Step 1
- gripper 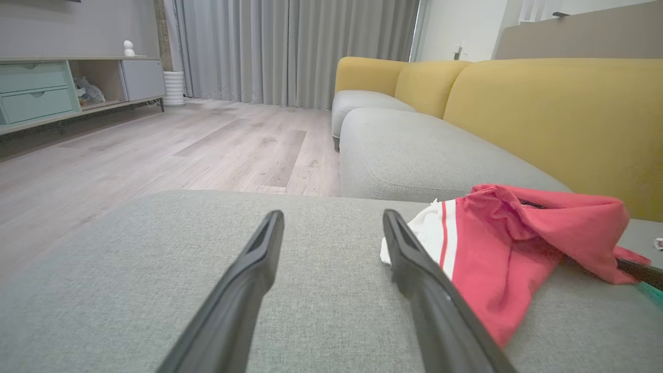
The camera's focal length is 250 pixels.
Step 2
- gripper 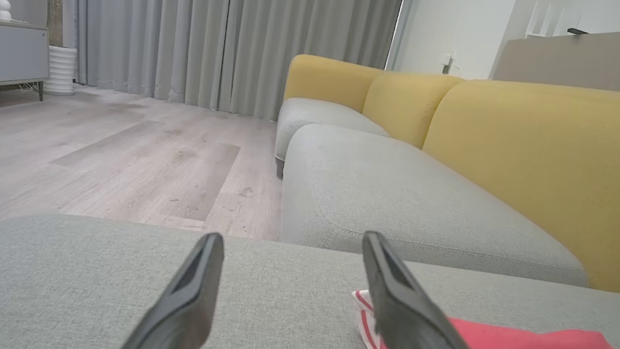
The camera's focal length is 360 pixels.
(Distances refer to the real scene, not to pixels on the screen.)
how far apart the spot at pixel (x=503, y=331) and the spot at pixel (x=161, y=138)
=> 218.2 centimeters
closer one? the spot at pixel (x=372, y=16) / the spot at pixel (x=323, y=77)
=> the spot at pixel (x=323, y=77)
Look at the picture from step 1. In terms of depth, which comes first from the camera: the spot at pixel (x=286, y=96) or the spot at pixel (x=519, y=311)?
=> the spot at pixel (x=519, y=311)
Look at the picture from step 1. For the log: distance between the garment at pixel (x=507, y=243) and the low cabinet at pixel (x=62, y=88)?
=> 227.1 centimeters
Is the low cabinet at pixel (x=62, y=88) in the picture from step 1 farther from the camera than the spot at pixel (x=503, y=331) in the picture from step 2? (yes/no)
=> yes
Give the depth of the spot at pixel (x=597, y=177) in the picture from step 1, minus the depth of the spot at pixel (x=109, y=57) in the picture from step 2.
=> -276.7 centimeters
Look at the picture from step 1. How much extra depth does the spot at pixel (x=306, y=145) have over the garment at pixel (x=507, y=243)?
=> 164.2 centimeters
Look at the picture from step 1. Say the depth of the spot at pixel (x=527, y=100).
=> 87.2 centimeters
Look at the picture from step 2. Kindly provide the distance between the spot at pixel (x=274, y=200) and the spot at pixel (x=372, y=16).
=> 263.4 centimeters
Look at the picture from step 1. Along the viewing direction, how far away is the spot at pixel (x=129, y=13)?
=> 226.7 centimeters
